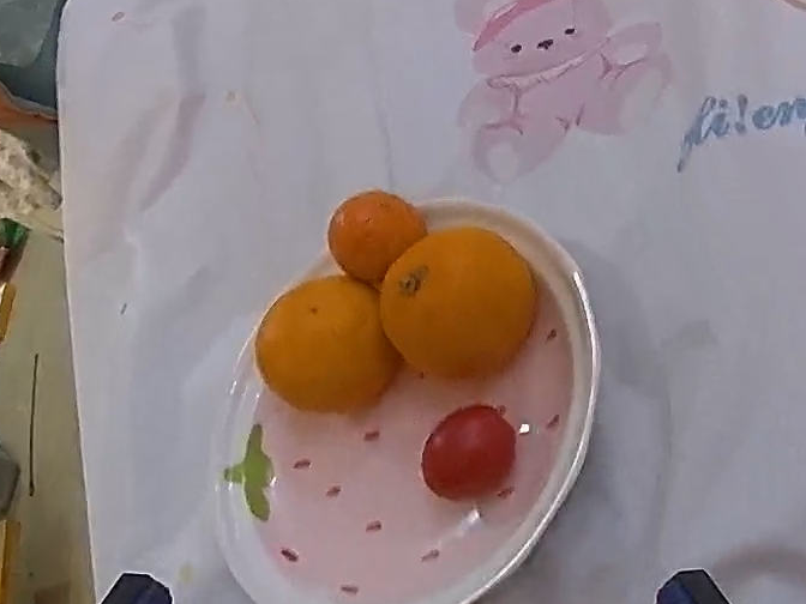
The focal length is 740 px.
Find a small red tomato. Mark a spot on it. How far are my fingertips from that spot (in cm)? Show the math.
Where the fingertips would meet: pixel (421, 591), depth: about 12.9 cm
Small red tomato: pixel (473, 447), depth: about 27.1 cm
Forward = object depth - fingertip depth = 27.1 - 12.9 = 14.2 cm
Right of the fingertips: about 2.0 cm
Down from the fingertips: about -1.5 cm
Distance = sqrt(forward^2 + right^2 + down^2) = sqrt(14.2^2 + 2.0^2 + (-1.5)^2) = 14.4 cm
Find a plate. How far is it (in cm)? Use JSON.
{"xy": [332, 533], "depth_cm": 32.3}
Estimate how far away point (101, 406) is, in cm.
46.2
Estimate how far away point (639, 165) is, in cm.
28.2
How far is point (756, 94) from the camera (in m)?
0.250
